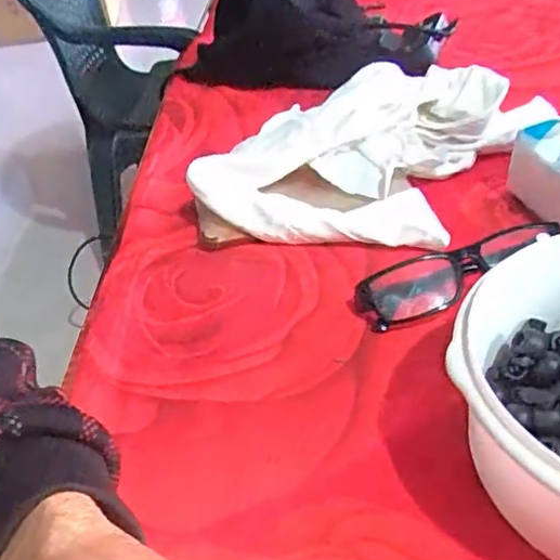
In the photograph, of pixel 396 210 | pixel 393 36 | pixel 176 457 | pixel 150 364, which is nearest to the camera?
pixel 176 457

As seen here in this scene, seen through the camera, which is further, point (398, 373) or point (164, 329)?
point (164, 329)

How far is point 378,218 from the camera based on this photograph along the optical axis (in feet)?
1.446

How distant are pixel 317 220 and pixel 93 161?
0.799 metres

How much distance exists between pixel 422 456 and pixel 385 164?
0.233 metres

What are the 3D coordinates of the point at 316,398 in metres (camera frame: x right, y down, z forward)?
(0.020, 0.065, 0.343)

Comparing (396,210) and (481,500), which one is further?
(396,210)

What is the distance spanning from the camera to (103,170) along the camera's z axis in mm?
1140

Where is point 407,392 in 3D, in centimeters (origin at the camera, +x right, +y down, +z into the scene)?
(6.9, 6.1, 33.4)

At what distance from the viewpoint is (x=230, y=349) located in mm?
369

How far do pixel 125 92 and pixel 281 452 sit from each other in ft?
2.882

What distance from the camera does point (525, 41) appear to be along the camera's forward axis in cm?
73.6

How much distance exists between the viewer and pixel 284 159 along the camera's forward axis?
0.480 meters

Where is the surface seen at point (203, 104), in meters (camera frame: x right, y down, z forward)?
(-0.081, -0.184, 0.664)

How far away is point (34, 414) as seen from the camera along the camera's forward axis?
22.6cm

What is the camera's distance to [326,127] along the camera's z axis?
480mm

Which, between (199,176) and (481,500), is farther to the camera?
(199,176)

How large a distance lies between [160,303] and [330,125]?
19.1 centimetres

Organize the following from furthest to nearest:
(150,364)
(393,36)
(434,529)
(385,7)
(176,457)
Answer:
1. (385,7)
2. (393,36)
3. (150,364)
4. (176,457)
5. (434,529)

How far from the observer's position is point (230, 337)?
37.6cm

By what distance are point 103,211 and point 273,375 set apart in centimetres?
89.0

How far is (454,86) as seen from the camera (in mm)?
495

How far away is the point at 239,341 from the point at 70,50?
793 millimetres
